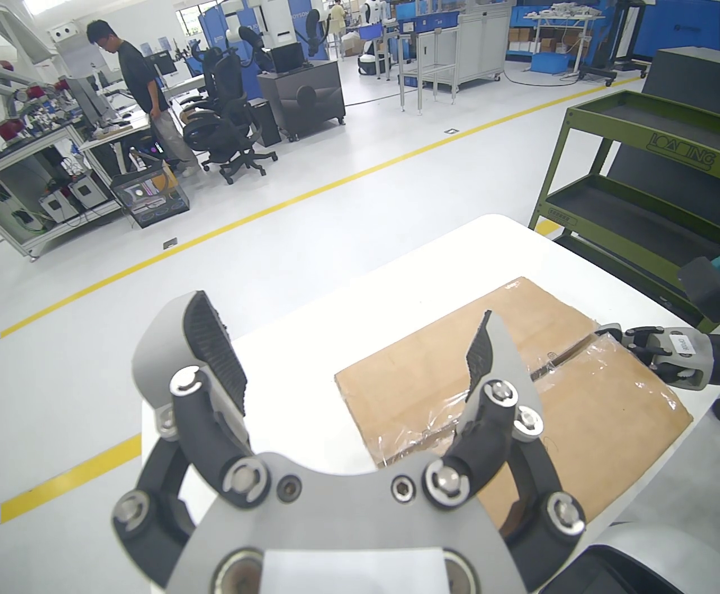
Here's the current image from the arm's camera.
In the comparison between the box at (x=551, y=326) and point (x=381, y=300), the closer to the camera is the box at (x=551, y=326).
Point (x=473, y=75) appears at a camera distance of 3.4 meters.
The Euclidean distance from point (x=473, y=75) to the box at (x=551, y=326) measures 4.6 meters.
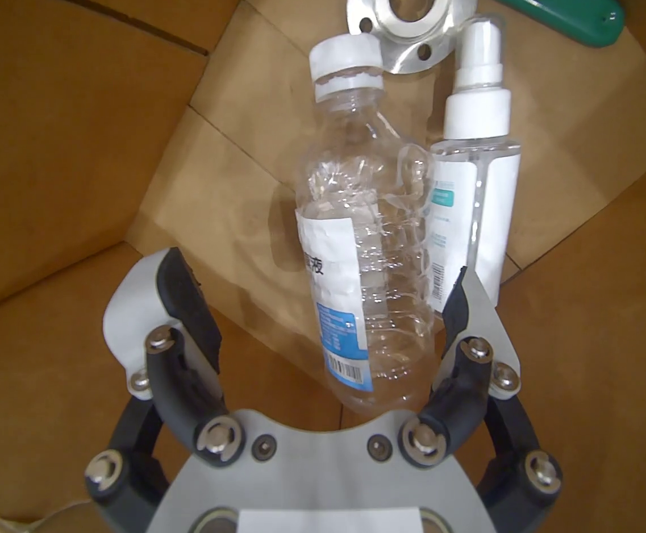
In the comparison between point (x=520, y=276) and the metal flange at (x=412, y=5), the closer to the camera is the metal flange at (x=412, y=5).
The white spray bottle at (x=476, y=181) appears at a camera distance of 0.1 meters.
